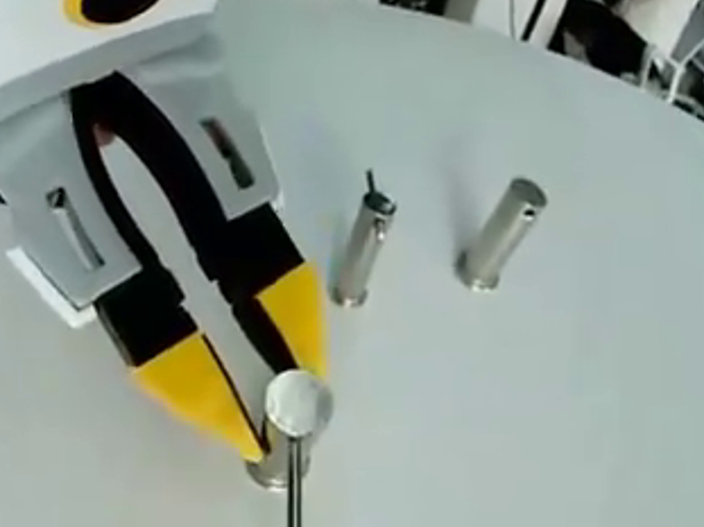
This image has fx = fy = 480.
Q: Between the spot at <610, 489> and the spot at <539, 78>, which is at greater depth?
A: The spot at <539, 78> lies farther out.
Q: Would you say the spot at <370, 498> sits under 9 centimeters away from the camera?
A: No.
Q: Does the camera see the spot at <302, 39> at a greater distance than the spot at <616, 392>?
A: Yes.
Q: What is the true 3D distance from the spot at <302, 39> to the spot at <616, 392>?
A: They're about 36.2 centimeters apart.
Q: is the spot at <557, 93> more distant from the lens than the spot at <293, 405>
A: Yes.
